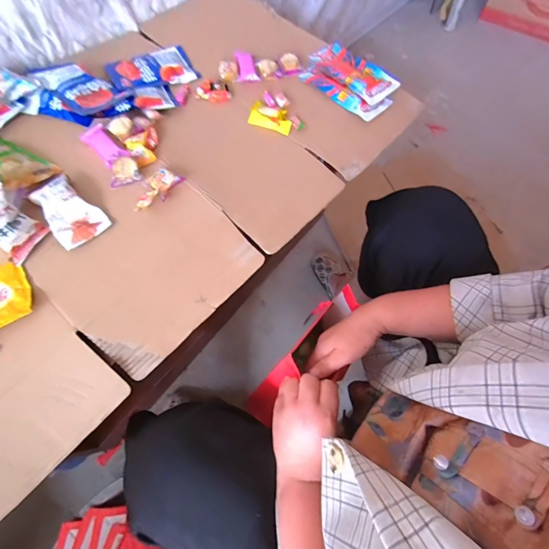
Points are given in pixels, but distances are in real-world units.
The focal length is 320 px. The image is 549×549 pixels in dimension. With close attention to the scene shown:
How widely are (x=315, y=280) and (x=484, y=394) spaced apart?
0.787 meters

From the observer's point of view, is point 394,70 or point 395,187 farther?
point 394,70

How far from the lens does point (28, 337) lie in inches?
17.34

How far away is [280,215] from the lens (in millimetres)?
571

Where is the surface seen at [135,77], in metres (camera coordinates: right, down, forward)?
(-0.283, -0.404, 0.653)

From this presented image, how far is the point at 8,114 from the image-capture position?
0.587m

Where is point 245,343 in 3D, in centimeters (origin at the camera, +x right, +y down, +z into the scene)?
(-8.9, 20.7, 96.2)

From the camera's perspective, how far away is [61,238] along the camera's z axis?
1.614 feet

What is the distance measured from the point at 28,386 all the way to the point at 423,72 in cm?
176.4

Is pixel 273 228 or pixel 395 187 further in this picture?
pixel 395 187

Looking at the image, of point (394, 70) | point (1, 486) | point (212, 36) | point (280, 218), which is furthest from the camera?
point (394, 70)

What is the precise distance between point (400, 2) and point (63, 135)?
1.616 meters

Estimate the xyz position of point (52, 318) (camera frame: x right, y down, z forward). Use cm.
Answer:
(-31.4, 6.2, 45.1)

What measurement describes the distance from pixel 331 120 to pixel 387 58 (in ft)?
3.729

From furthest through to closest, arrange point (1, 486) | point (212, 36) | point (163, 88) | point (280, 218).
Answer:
point (212, 36) > point (163, 88) > point (280, 218) > point (1, 486)

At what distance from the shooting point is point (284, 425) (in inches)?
15.61

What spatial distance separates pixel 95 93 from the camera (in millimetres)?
607

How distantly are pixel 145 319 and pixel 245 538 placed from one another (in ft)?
1.014

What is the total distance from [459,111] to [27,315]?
66.33 inches

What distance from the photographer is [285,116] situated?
2.136 feet

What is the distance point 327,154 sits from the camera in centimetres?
62.6

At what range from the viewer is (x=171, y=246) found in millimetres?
526

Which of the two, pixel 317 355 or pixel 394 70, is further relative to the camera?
pixel 394 70
